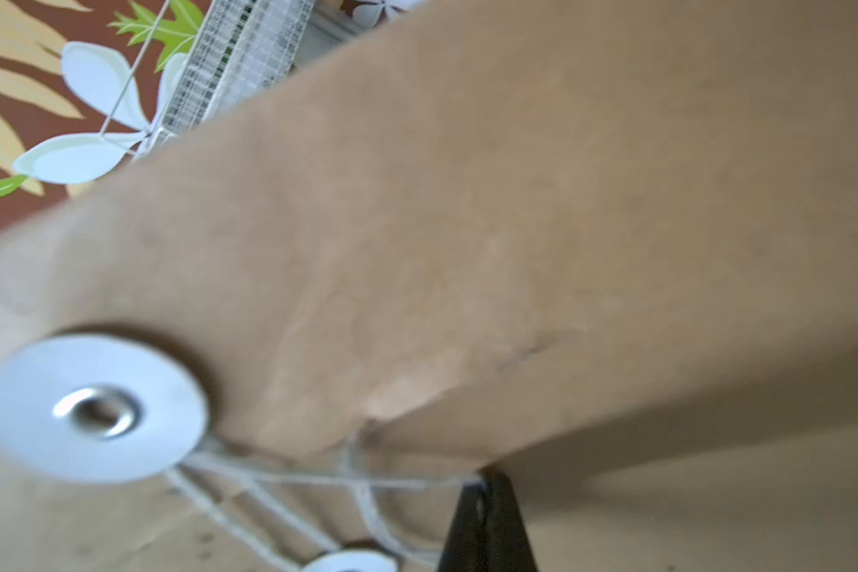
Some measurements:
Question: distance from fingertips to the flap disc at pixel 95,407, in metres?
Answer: roughly 0.073 metres

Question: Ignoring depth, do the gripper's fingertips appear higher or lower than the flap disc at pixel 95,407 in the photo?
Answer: lower

